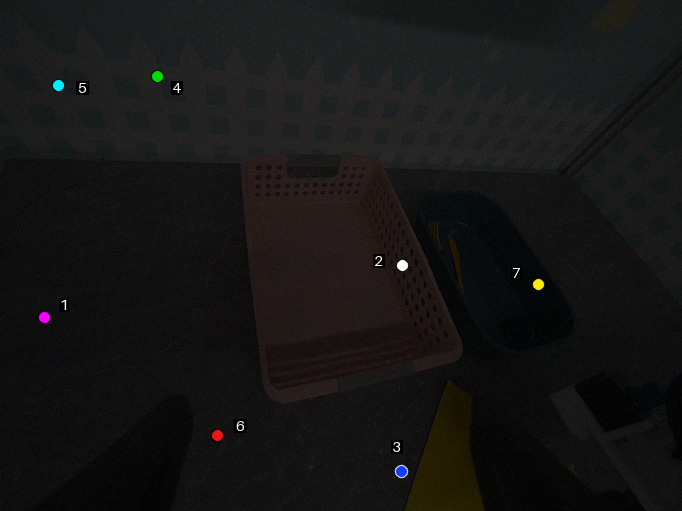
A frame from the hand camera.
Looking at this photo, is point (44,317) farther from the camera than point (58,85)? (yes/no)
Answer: no
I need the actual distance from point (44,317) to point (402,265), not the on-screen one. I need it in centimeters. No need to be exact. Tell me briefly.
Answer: roughly 42 cm
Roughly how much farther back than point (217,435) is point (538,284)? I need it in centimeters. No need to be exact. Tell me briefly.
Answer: Estimated 16 cm.
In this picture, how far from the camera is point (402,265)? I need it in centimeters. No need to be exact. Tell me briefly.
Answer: Maybe 41 cm.
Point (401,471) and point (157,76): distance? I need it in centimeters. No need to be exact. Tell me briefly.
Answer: ~56 cm
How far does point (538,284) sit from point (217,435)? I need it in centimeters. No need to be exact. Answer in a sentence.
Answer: It comes to 46 cm.
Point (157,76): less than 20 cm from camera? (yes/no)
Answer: no
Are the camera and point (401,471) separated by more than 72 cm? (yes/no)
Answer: no
